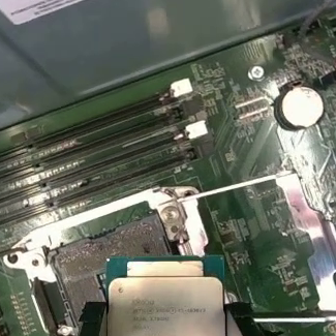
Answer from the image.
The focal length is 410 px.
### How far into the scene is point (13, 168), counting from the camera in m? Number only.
0.200

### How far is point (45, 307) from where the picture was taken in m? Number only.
0.198

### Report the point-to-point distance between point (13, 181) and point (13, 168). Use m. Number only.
0.006

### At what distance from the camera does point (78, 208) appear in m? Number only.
0.202

